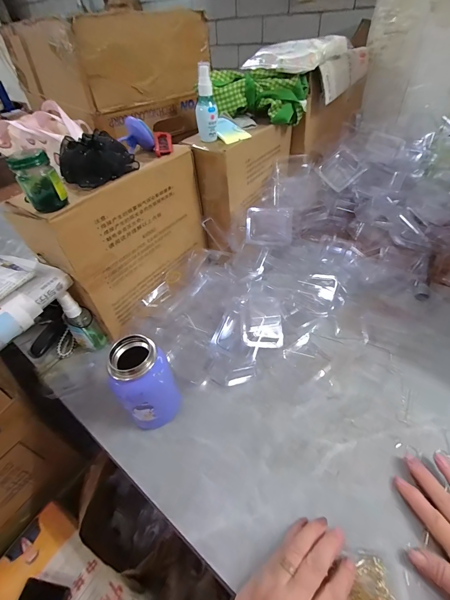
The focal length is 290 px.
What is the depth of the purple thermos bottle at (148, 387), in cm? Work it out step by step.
Edge pixels: (125, 337), (159, 427)
Real span ≈ 12.9 cm
Apparent span = √((159 - 125)² + (427 - 337)²) = 96 px
Distance = focal length · real span / apparent span = 290 · 12.9 / 96 = 39.0 cm
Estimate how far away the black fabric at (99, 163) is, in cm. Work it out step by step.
Edge pixels: (59, 162), (139, 163)
Real span ≈ 11.8 cm
Apparent span = √((139 - 59)² + (163 - 162)²) = 80 px
Distance = focal length · real span / apparent span = 290 · 11.8 / 80 = 42.8 cm
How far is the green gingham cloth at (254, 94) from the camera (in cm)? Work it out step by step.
Edge pixels: (212, 88), (306, 102)
Real span ≈ 19.8 cm
Apparent span = √((306 - 212)² + (102 - 88)²) = 95 px
Distance = focal length · real span / apparent span = 290 · 19.8 / 95 = 60.4 cm
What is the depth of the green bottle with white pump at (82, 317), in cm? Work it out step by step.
Edge pixels: (61, 293), (98, 350)
Real span ≈ 11.2 cm
Apparent span = √((98 - 61)² + (350 - 293)²) = 68 px
Distance = focal length · real span / apparent span = 290 · 11.2 / 68 = 47.8 cm
